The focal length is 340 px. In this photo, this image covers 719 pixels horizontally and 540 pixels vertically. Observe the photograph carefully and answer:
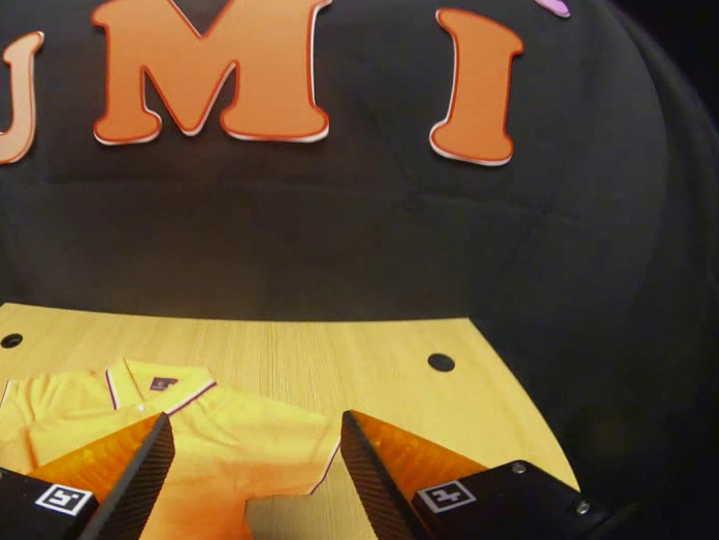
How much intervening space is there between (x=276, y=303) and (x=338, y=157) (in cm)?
27.7

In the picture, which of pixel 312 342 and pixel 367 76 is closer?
pixel 367 76

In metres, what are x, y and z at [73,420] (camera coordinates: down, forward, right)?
(0.217, 0.248, -0.324)

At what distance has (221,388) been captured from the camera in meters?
0.387

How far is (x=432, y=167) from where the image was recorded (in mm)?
461

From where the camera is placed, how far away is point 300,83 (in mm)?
360

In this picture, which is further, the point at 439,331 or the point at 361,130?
the point at 439,331

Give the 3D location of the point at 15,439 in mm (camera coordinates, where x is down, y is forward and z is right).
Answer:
(235, 172, -366)

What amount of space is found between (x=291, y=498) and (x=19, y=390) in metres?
0.402

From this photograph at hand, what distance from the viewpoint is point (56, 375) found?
0.981 ft

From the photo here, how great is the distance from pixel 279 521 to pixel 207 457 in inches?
4.46

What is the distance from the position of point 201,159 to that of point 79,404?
41.5 centimetres

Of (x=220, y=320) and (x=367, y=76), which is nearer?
(x=367, y=76)

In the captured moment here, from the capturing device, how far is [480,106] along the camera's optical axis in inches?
16.96

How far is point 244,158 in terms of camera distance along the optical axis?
1.299 feet

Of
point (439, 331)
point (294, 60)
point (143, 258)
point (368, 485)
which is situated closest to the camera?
point (368, 485)

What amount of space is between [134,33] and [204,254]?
40.2cm

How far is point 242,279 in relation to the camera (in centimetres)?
49.0

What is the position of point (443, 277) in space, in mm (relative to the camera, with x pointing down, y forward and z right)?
(13, 563, 146)

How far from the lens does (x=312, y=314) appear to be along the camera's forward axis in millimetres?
552

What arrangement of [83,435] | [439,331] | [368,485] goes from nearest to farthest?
1. [368,485]
2. [83,435]
3. [439,331]

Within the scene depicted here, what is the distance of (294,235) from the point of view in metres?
0.469

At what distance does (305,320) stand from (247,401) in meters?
0.207
